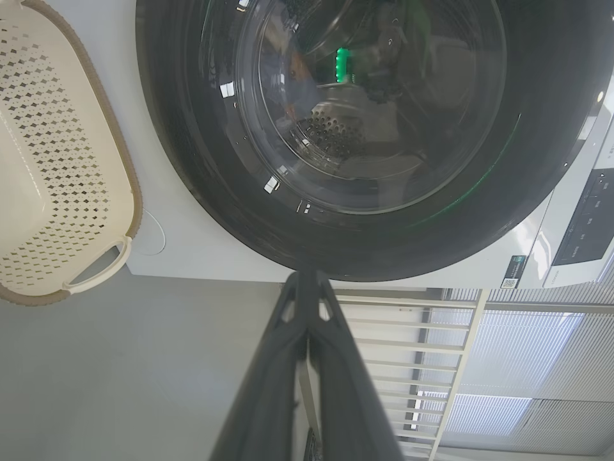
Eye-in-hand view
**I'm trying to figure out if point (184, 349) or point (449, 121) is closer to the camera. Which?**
Point (449, 121).

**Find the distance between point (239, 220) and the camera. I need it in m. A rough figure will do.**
Approximately 0.40 meters.

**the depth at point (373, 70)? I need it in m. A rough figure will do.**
Approximately 0.35 meters.

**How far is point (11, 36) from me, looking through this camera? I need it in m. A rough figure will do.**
Approximately 0.32 meters.

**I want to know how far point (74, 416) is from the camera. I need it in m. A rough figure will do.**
Approximately 0.49 meters.

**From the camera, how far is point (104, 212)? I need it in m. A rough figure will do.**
Approximately 0.44 meters.

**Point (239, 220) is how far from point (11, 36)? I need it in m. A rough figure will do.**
Approximately 0.31 meters.

